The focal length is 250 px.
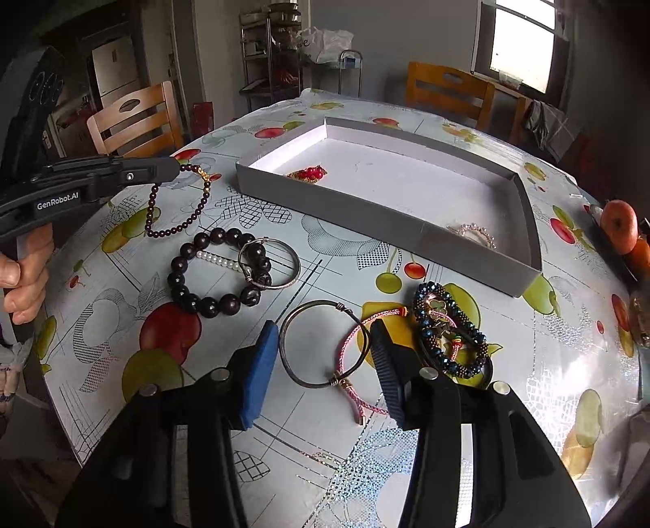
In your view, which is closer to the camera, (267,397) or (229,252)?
(267,397)

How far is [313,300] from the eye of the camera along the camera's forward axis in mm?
171

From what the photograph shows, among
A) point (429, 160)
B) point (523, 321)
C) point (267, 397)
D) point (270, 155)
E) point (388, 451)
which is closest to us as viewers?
point (388, 451)

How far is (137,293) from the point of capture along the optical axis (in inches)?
6.75

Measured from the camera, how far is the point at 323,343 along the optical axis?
15.0cm

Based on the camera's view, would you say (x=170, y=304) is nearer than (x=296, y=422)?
No

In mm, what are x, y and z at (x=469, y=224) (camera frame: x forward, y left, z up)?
(223, -152, 43)

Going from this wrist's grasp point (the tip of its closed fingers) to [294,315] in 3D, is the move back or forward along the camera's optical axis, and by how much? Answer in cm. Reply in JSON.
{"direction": "forward", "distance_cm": 3.4}

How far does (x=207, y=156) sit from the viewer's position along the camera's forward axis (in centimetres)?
33.4

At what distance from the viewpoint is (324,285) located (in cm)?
17.9

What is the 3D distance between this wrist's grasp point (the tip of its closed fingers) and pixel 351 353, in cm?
2.9

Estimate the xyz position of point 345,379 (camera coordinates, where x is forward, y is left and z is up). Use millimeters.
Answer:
(132, -13, -64)

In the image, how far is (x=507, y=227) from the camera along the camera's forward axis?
22.1 centimetres

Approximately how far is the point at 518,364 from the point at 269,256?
0.697 feet

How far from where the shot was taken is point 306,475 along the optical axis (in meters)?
0.097

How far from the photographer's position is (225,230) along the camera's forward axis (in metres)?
0.219

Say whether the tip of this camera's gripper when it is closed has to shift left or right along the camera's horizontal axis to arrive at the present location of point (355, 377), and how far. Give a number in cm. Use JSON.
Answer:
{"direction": "right", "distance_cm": 1.9}

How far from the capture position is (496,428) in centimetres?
4.9

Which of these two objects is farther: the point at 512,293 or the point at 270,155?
the point at 270,155

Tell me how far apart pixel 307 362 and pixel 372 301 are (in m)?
0.062

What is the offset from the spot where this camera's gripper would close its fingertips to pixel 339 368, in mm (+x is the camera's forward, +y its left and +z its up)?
(8, -9, -23)

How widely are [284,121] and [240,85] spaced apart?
7.719 ft

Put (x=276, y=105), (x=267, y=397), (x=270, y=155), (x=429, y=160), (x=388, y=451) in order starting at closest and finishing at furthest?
(x=388, y=451)
(x=267, y=397)
(x=270, y=155)
(x=429, y=160)
(x=276, y=105)

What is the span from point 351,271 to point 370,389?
3.47 inches

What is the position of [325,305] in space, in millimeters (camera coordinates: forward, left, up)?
(168, -2, -26)

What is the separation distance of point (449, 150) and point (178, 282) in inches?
13.59

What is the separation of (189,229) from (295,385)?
17.9cm
